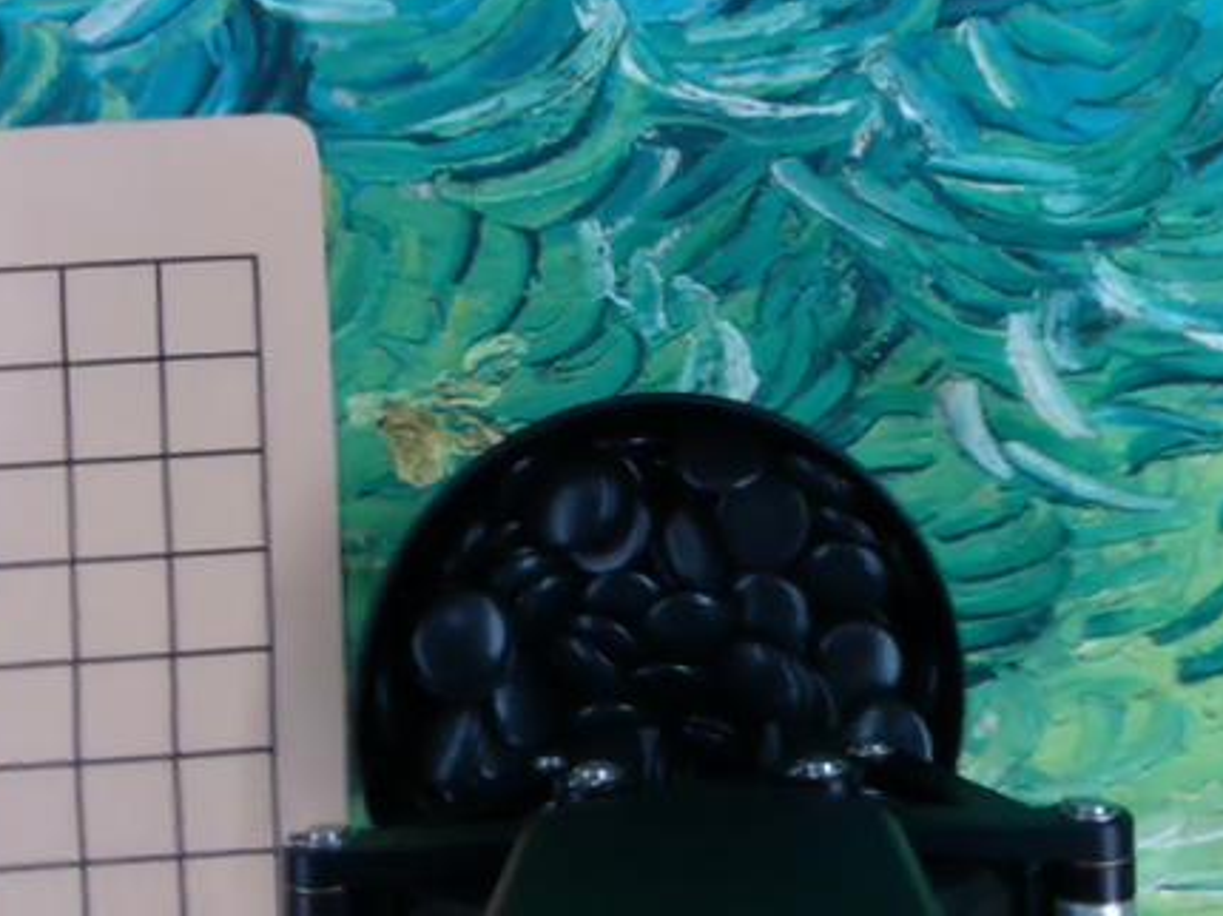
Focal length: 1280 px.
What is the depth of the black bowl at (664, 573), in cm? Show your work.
True size: about 12.4 cm
Edge pixels: (367, 629), (935, 566)
Size in the image = sqrt((935 - 367)^2 + (629 - 566)^2) = 571 px
Distance from the camera = focal length * true size / size in the image = 1280 * 12.4 / 571 = 27.8 cm
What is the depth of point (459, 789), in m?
0.281
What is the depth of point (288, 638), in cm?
31.4
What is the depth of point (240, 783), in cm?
31.1
